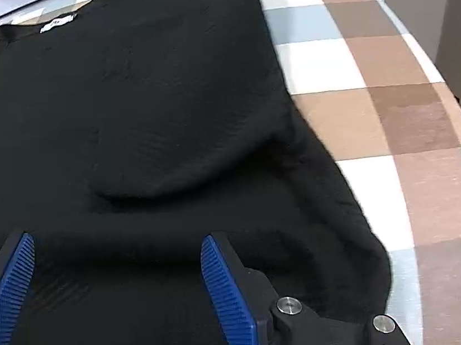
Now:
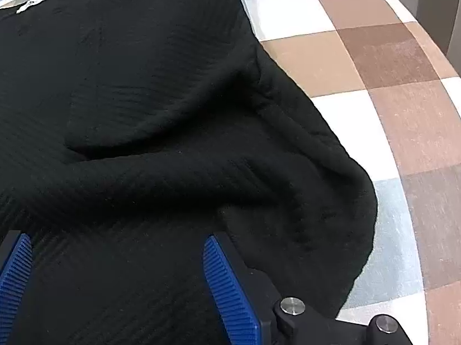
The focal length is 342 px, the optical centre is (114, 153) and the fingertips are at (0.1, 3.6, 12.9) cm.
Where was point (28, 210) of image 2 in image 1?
[50, 254]
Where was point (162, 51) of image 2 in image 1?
[194, 99]
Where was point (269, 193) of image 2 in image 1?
[292, 262]
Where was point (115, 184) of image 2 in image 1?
[140, 241]
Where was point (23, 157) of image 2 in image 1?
[44, 195]
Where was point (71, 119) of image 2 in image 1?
[97, 161]
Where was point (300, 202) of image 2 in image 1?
[321, 273]
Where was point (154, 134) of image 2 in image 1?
[181, 190]
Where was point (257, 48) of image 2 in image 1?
[291, 107]
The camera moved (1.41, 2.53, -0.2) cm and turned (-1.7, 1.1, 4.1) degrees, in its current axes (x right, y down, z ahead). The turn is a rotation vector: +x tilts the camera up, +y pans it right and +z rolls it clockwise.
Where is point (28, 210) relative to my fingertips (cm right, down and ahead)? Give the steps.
Same point in image 1: (50, 254)
Lens distortion: too large to triangulate
Depth by eye ~ 20.8 cm
Right of the camera ~ -5.4 cm
Down from the camera ~ 3.5 cm
From the fingertips = (right, down, depth) - fingertips = (-5.4, 3.5, 20.8) - (0.1, 3.6, 12.9) = (-5.5, -0.1, 7.9) cm
Between the fingers? no
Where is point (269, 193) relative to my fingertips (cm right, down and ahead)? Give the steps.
Same point in image 1: (292, 262)
Lens distortion: too large to triangulate
Depth by eye ~ 15.7 cm
Right of the camera ~ 7.7 cm
Down from the camera ~ 2.0 cm
From the fingertips = (right, down, depth) - fingertips = (7.7, 2.0, 15.7) - (0.1, 3.6, 12.9) = (7.6, -1.6, 2.8) cm
Between the fingers? no
